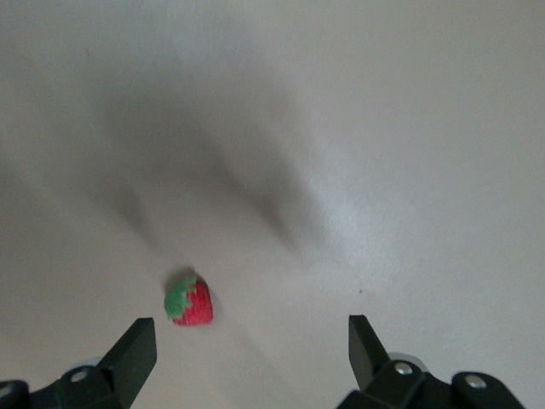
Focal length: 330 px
Q1. Tell me whether the small red strawberry is left or right of the end effector.
A1. left

Q2. Along the line the hand is pointing, how far ahead of the fingertips does the small red strawberry lie? Roughly is fine.
A2. Roughly 2 inches.

